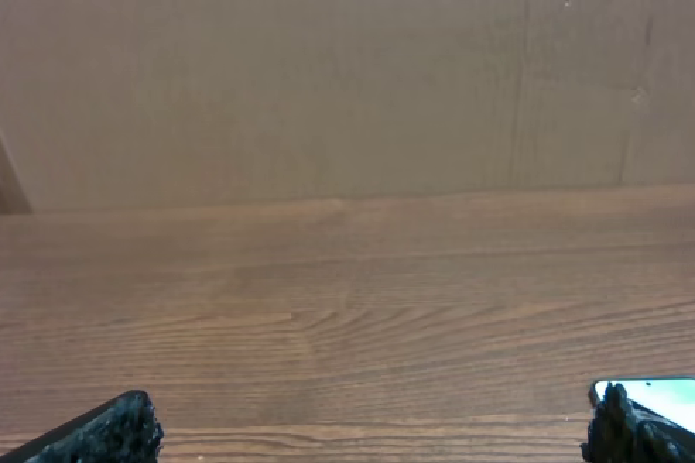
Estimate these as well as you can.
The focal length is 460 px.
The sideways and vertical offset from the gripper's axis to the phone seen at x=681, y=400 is 7.5 inches to the right and 5.4 inches down.
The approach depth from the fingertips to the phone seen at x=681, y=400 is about 5.9 inches.
